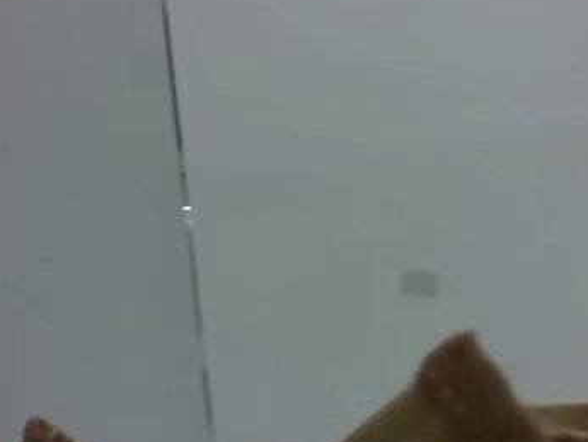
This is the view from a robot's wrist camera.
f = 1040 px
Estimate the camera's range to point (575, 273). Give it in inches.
34.0

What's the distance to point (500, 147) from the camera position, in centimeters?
89.1

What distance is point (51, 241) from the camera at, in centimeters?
80.9

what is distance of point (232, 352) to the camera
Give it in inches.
37.7

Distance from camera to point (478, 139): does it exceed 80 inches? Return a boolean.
False

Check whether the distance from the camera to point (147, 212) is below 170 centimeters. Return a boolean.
True

